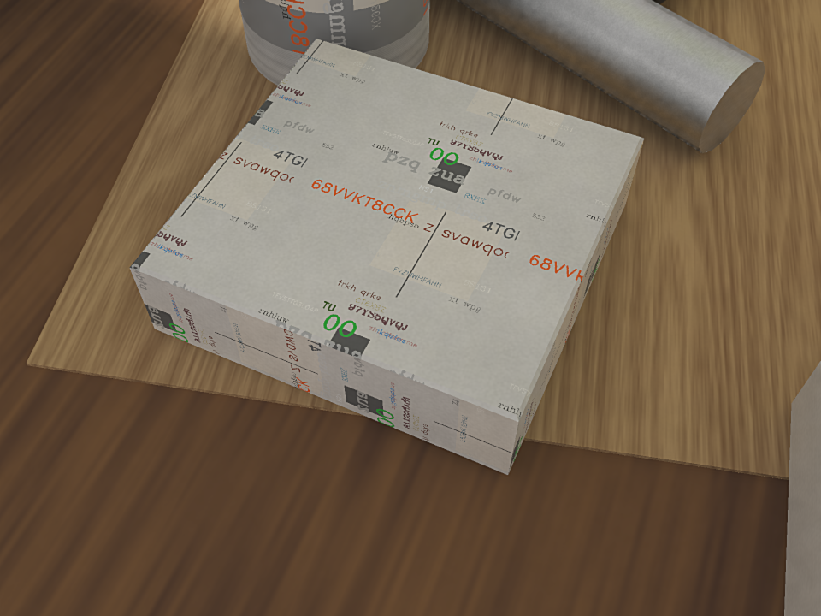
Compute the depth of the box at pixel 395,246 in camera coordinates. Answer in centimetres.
19 cm
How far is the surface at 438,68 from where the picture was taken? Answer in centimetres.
27 cm
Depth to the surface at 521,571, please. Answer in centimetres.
18 cm
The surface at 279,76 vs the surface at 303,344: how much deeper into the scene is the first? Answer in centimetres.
7 cm
